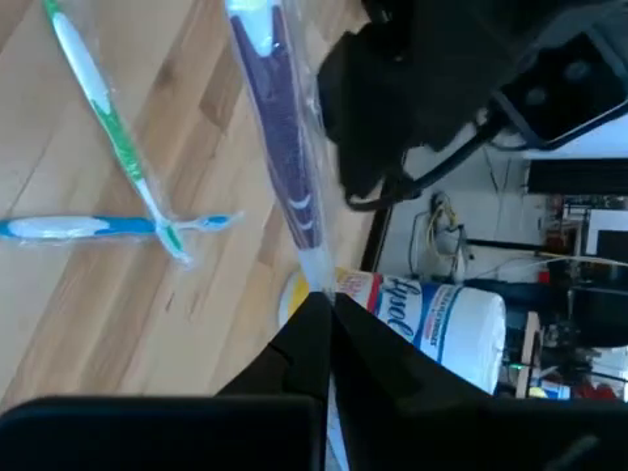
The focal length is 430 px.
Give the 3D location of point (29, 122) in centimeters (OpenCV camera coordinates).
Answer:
(-17.0, -6.7, 24.1)

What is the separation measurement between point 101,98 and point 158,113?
5.3cm

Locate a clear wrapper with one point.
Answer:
(278,131)

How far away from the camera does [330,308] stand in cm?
9.5

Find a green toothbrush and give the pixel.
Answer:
[105,97]

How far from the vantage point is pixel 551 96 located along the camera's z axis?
0.623ft

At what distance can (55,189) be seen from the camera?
258 mm

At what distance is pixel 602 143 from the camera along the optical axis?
4.750m

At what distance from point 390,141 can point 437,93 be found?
1.17 inches

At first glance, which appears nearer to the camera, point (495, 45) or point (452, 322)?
point (495, 45)

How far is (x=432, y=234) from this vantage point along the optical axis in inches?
133.46

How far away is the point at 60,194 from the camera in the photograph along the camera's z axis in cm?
26.0

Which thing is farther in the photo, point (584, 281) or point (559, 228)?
point (559, 228)

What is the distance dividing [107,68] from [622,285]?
345.0 cm

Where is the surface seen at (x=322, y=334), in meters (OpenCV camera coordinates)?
(0.001, 0.019, 0.080)

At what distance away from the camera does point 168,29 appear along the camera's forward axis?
316mm

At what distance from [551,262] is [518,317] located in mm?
556

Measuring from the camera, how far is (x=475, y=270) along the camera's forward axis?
13.116 feet

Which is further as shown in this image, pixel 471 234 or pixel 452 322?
pixel 471 234
